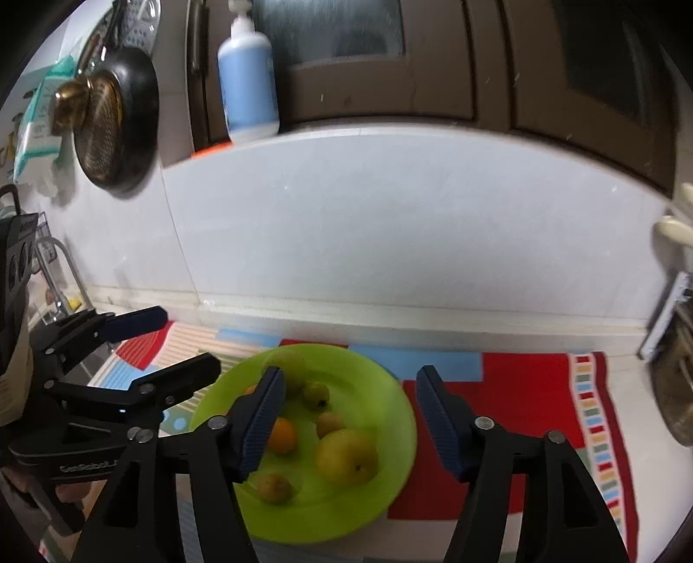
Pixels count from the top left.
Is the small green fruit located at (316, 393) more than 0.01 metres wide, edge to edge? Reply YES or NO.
YES
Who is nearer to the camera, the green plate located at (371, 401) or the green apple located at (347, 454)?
the green apple
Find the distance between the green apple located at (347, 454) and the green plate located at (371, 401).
0.081 metres
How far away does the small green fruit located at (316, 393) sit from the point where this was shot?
0.241 metres
